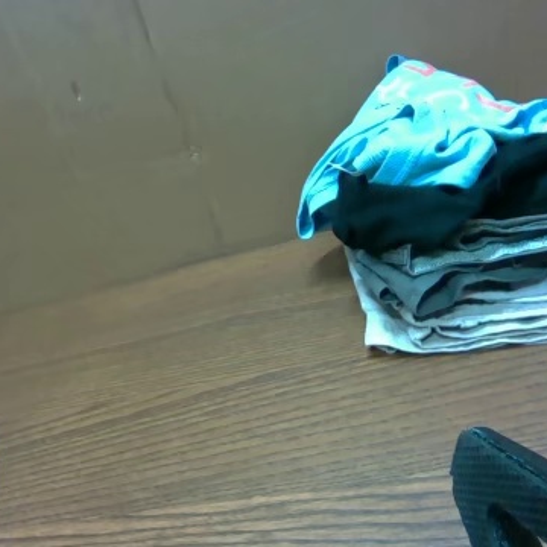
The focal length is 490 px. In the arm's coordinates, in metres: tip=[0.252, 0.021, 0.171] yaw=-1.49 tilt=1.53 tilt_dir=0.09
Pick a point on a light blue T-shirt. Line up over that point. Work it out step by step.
Light blue T-shirt: at (417, 142)
Spot straight below the gripper: below the image
Offset right in the image ≈ 0.131 m
Offset up in the image ≈ 0.290 m
Image right, in the arm's axes = (cos(yaw), sin(yaw)) = (cos(-1.49), sin(-1.49)) = (0.081, -0.997)
Image up, in the arm's axes = (-sin(yaw), cos(yaw)) = (0.997, 0.081)
Move = offset right · image right + offset up · image up = 0.131 · (0.081, -0.997) + 0.290 · (0.997, 0.081) = (0.300, -0.107) m
New position = tip + move = (0.252, 0.021) + (0.300, -0.107) = (0.552, -0.086) m
Distance to move = √(0.300² + (-0.107)²) = 0.319 m
Lined up to begin with (within 0.02 m)? 0.319 ≥ 0.02, so no
